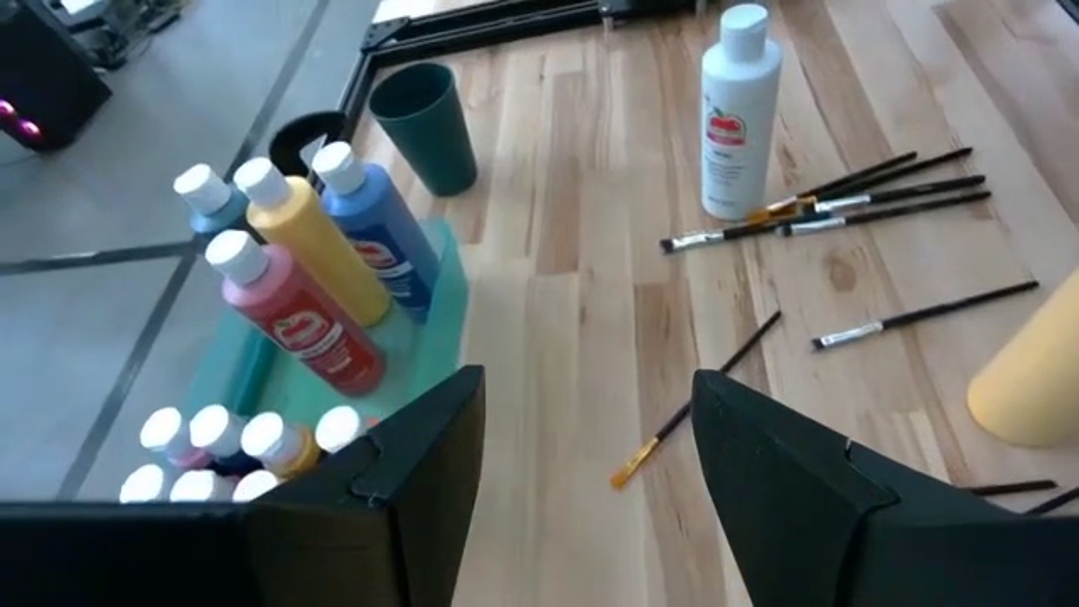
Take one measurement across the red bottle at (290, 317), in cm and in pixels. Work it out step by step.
Actual size ~ 4.3 cm
Edge pixels: (273, 338), (317, 285)
Apparent size = sqrt((317 - 273)**2 + (338 - 285)**2) = 69 px
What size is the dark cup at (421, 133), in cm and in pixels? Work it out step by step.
Actual size ~ 11.7 cm
Edge pixels: (405, 69), (438, 194)
Apparent size = sqrt((438 - 405)**2 + (194 - 69)**2) = 129 px
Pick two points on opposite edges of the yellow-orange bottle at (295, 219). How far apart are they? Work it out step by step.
Actual size ~ 16.5 cm
Edge pixels: (241, 166), (387, 311)
Apparent size = sqrt((387 - 241)**2 + (311 - 166)**2) = 206 px
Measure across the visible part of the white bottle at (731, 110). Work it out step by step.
Actual size ~ 4.8 cm
Edge pixels: (702, 108), (774, 115)
Apparent size = sqrt((774 - 702)**2 + (115 - 108)**2) = 72 px
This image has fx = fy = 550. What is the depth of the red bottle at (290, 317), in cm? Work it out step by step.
Distance from the camera = focal length * actual size / apparent size = 550 * 4.3 / 69 = 34.3 cm
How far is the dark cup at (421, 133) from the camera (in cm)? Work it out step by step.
Distance from the camera = focal length * actual size / apparent size = 550 * 11.7 / 129 = 49.9 cm
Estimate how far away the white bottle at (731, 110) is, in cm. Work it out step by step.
Distance from the camera = focal length * actual size / apparent size = 550 * 4.8 / 72 = 36.7 cm
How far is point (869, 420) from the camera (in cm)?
34.0
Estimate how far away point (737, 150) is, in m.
0.39
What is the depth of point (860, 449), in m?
0.07
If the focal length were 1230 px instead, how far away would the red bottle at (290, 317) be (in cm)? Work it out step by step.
Distance from the camera = focal length * actual size / apparent size = 1230 * 4.3 / 69 = 76.7 cm
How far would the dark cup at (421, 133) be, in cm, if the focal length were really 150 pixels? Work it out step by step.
Distance from the camera = focal length * actual size / apparent size = 150 * 11.7 / 129 = 13.6 cm
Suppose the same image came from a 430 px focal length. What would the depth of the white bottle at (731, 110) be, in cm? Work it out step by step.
Distance from the camera = focal length * actual size / apparent size = 430 * 4.8 / 72 = 28.7 cm
